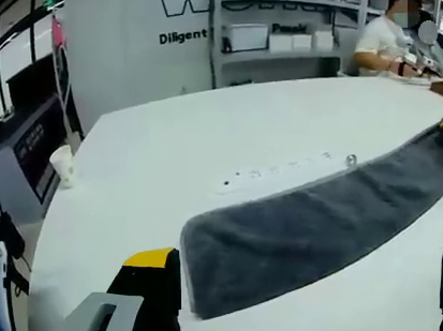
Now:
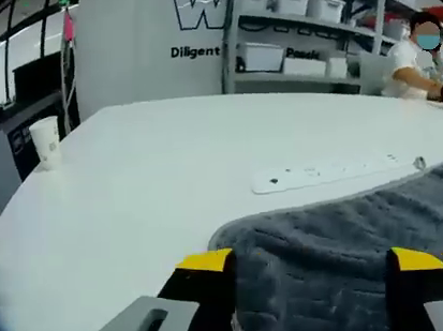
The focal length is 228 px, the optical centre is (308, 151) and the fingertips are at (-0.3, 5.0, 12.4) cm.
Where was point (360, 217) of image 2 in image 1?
[272, 213]
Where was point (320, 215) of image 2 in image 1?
[246, 211]
